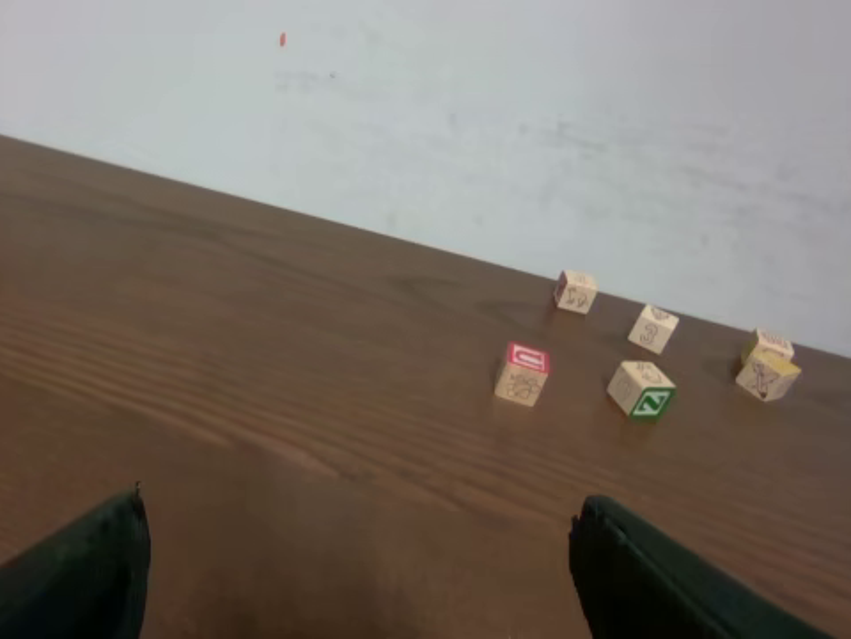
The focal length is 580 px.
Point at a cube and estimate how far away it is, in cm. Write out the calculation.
Location: (644, 391)
Edges: (618, 370), (665, 411)
Apparent size = √((665 − 618)² + (411 − 370)²) = 62 px
True size ≈ 4.6 cm
Distance = focal length × true size / apparent size = 580 × 4.6 / 62 = 43.0 cm
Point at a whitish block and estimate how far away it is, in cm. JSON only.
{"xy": [655, 325], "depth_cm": 51.5}
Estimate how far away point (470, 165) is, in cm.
56.8
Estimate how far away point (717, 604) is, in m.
0.06
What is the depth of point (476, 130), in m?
0.55
